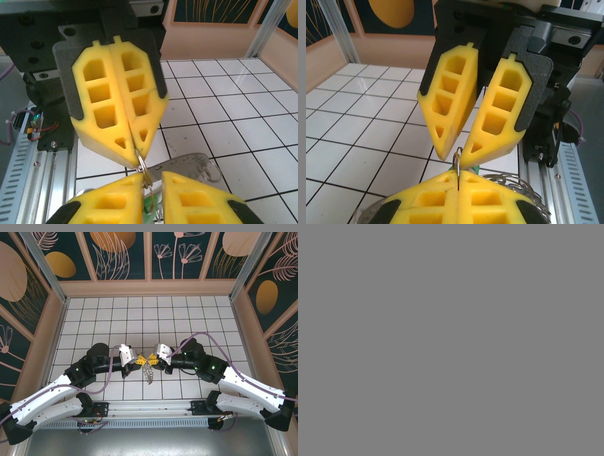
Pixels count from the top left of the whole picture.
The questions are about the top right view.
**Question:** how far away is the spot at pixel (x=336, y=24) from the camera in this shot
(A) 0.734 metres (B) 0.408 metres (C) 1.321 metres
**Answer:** (A) 0.734 metres

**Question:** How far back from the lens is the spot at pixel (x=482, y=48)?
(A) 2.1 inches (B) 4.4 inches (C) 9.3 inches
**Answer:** (B) 4.4 inches

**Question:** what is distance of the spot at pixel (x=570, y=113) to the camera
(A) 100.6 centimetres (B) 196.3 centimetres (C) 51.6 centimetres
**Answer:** (C) 51.6 centimetres

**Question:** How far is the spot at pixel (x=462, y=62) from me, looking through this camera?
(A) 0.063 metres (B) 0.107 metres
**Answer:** (B) 0.107 metres

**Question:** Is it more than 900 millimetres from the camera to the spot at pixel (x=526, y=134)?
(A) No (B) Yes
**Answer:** (A) No

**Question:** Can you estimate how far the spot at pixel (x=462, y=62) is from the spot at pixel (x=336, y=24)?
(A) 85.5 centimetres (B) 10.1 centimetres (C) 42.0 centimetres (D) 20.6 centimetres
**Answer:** (A) 85.5 centimetres

